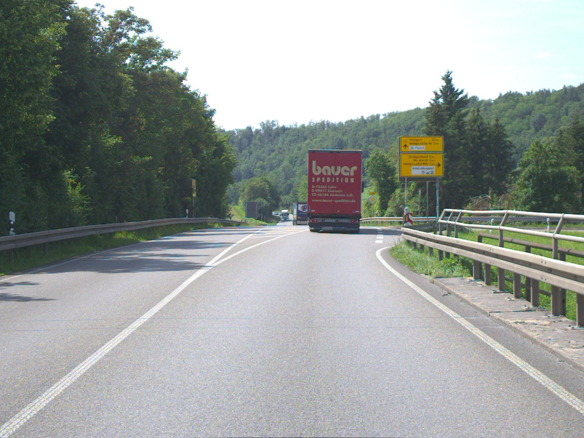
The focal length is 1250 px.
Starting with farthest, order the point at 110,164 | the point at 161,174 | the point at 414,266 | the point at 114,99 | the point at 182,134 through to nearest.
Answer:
the point at 182,134
the point at 161,174
the point at 110,164
the point at 114,99
the point at 414,266

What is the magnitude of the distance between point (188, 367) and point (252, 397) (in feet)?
5.93

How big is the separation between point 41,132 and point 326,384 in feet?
84.6

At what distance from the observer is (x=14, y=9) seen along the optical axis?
103ft

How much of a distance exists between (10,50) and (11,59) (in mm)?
256

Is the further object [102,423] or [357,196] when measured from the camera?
[357,196]

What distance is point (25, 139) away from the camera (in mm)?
32690

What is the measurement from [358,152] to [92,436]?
1982 inches

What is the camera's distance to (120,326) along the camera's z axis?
49.2 feet

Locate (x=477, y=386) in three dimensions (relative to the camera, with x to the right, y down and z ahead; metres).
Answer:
(1.53, 1.37, 10.27)

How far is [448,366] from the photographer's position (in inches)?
454

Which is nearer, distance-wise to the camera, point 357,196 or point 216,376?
point 216,376

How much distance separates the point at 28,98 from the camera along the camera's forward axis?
31.6 m

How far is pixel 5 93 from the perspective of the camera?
107 ft

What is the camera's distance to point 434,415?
881cm

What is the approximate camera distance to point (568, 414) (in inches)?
355

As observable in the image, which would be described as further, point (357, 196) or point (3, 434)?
point (357, 196)

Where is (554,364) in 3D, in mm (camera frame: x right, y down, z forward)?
(2461, 1351, 11699)

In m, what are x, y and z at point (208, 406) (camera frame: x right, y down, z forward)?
(-0.61, 1.37, 9.19)

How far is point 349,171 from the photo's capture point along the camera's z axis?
191 feet

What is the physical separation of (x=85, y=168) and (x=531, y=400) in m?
37.3

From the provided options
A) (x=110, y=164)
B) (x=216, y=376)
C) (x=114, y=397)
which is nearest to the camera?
(x=114, y=397)

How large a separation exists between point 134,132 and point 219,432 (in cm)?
5214
